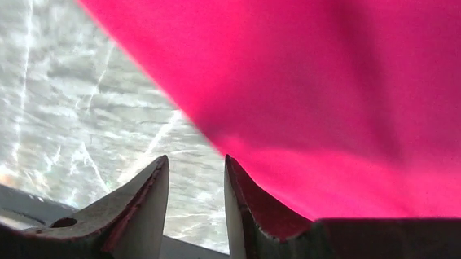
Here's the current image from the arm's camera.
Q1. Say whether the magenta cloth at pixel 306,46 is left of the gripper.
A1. No.

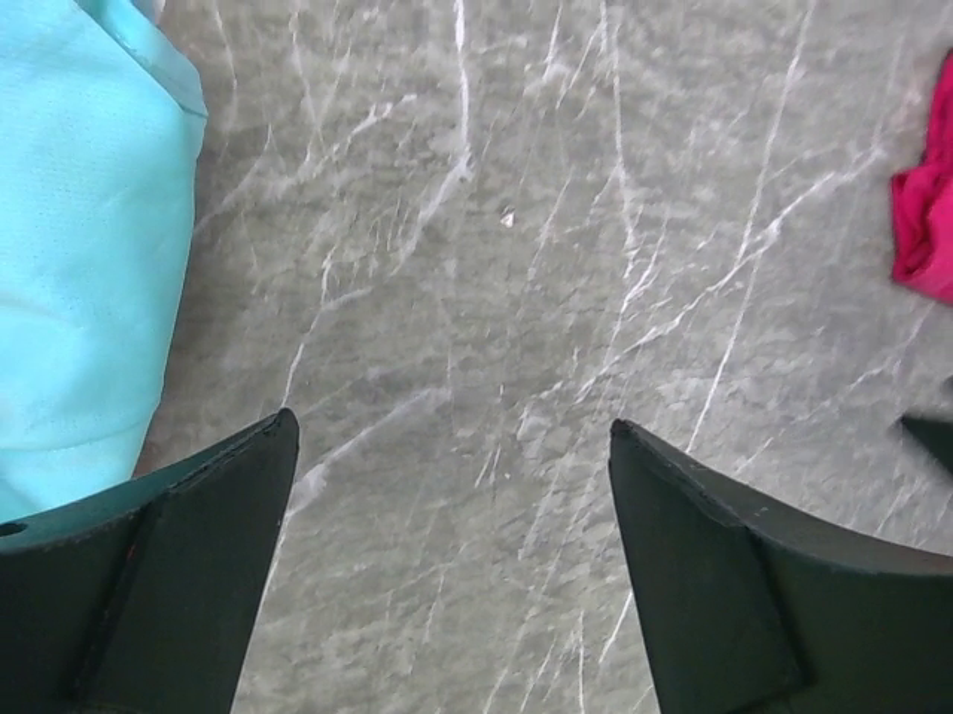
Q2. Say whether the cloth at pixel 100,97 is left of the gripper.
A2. Yes.

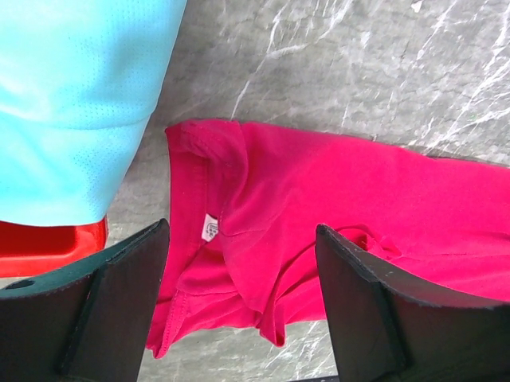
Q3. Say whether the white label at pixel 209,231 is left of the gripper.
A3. Yes.

